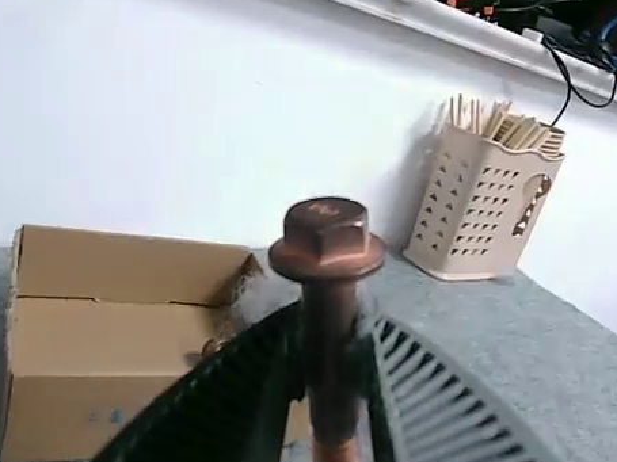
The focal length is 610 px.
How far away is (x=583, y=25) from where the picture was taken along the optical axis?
968 mm

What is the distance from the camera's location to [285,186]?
1.950ft

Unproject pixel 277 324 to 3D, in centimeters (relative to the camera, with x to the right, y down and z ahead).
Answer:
(-0.6, 1.8, 12.1)

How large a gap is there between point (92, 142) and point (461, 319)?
1.172 feet

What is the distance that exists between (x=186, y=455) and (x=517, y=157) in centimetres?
63.4

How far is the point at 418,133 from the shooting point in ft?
2.194

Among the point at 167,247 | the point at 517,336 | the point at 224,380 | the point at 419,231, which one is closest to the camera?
the point at 224,380

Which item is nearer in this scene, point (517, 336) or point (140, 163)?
point (140, 163)

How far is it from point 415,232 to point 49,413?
49.9 cm

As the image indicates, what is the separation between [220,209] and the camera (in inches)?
22.19

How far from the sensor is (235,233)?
1.917 ft

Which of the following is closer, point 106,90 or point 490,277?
point 106,90

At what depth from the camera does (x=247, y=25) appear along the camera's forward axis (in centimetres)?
50.5

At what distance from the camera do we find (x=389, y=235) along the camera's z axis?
70.8 centimetres

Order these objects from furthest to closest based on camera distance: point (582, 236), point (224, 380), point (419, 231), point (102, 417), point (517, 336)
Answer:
1. point (582, 236)
2. point (419, 231)
3. point (517, 336)
4. point (102, 417)
5. point (224, 380)

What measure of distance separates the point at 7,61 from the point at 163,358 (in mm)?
225

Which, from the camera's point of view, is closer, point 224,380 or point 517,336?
point 224,380

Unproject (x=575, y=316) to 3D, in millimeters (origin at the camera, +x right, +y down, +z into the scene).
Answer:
(297, 95, 666)

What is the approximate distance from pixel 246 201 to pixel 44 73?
20.3cm

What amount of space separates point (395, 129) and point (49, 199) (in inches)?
13.58

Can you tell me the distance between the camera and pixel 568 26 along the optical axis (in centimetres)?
88.6

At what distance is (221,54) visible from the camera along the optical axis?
1.652ft

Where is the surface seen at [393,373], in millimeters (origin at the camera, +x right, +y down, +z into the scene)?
(15, 24, 104)
